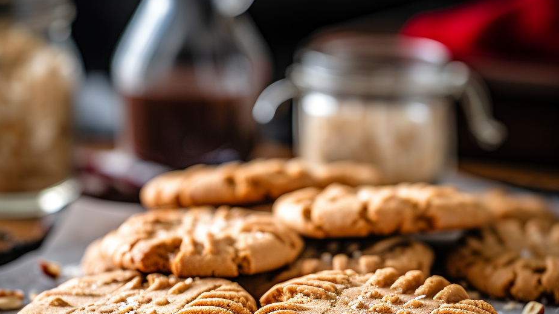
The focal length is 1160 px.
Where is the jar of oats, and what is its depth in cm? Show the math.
Pixel: (381, 102)
Edge pixels: (264, 90), (502, 125)
Apparent span = sqrt((502 - 264)^2 + (125 - 90)^2) = 241 px
Real span ≈ 11.1 cm
Depth = focal length * real span / apparent span = 1160 * 11.1 / 241 = 53.4 cm
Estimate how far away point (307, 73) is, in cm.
54.1
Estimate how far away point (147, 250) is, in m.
0.387
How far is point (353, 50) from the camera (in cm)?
56.5
